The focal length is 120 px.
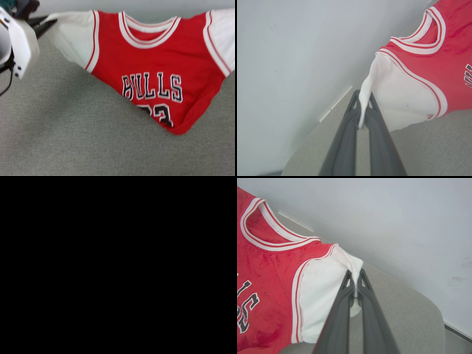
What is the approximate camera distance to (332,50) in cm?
49.1

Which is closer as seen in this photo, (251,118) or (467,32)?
(467,32)

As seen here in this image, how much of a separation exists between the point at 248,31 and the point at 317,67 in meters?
0.226

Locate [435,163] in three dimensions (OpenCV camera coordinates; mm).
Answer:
(171, 160, 231)

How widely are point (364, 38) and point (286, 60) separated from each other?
0.325 m

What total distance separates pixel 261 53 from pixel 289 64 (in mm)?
81

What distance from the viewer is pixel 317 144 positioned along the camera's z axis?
0.391 m

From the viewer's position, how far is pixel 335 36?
466mm

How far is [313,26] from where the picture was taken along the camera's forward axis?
1.331 ft

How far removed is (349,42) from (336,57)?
0.085 meters

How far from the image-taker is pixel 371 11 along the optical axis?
48.3 centimetres

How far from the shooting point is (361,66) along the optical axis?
0.629m

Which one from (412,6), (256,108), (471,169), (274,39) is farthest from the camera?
(412,6)

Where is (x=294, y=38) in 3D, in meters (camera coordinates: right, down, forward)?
(-0.193, -0.160, 0.399)

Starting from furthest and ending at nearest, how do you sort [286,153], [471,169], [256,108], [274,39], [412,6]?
1. [286,153]
2. [412,6]
3. [256,108]
4. [274,39]
5. [471,169]

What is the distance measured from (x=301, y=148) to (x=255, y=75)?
10.99 inches

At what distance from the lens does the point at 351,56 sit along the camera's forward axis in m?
0.558

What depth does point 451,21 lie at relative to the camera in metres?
0.249

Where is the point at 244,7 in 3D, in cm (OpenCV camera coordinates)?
(-27.3, -20.0, 30.1)

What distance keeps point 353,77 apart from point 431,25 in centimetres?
42.6

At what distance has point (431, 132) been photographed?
257 mm

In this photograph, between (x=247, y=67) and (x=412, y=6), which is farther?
(x=412, y=6)
